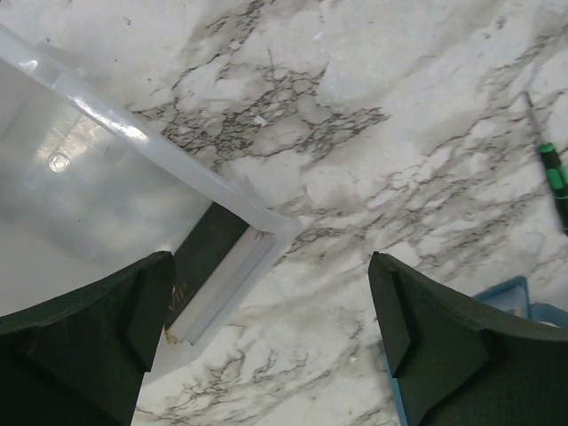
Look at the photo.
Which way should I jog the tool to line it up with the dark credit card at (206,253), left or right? left
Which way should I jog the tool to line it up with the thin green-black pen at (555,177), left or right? right
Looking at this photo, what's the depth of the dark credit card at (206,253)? 219 millimeters
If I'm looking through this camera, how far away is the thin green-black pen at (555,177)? 287 millimeters
